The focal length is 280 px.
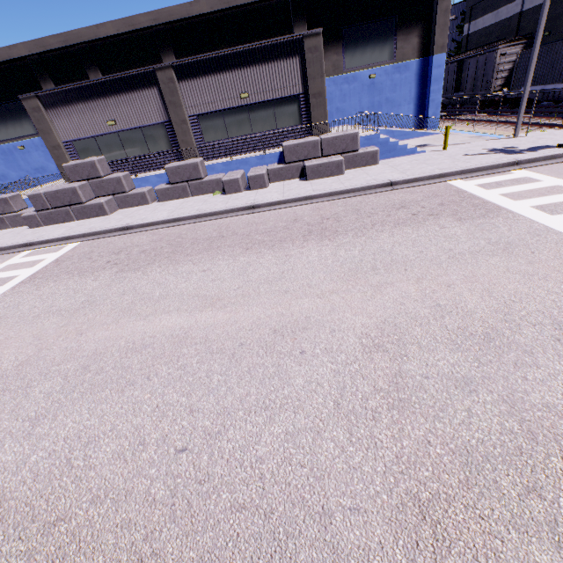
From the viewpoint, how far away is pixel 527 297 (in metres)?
5.02

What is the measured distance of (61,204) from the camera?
1537 cm

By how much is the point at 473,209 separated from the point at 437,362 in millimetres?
6681

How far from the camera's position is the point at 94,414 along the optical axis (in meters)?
4.43

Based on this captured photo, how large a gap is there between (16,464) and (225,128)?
17377 millimetres

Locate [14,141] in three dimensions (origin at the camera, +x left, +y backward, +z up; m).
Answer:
(23.36, -24.62, 12.27)

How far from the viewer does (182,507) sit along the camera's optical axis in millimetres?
3135

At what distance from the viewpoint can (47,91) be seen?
51.9 feet

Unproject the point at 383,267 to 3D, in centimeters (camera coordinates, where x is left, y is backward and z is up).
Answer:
(-241, -668, 32)

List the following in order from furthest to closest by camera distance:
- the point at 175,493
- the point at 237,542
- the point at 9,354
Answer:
the point at 9,354
the point at 175,493
the point at 237,542

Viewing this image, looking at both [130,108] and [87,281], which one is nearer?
[87,281]

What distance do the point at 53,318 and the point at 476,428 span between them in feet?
29.9

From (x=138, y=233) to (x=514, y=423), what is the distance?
44.5 ft

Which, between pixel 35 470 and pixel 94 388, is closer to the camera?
pixel 35 470

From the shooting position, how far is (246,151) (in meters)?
17.3

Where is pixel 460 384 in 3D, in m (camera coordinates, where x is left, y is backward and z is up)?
(-2.43, -3.82, -1.40)

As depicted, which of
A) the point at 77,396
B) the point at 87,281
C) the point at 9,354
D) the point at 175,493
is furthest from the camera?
the point at 87,281

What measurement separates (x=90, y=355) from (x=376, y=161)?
15164 millimetres

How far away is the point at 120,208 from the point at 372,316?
54.1 ft

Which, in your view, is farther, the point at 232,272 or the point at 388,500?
the point at 232,272

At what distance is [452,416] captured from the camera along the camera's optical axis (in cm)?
348

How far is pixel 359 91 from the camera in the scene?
74.0ft

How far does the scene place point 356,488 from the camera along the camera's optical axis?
9.87 feet
